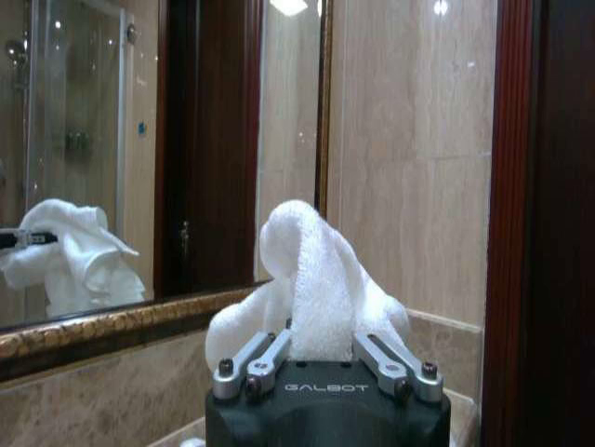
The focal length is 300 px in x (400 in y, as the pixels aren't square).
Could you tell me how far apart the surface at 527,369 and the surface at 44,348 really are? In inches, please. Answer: 32.4 inches.
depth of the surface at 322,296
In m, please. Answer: 0.185 metres.
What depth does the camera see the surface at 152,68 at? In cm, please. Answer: 156.9 centimetres.
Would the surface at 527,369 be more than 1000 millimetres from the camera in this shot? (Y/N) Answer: N.
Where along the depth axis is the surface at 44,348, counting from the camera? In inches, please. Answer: 14.5 inches.
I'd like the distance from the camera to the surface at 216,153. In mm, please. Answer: 1396 millimetres.
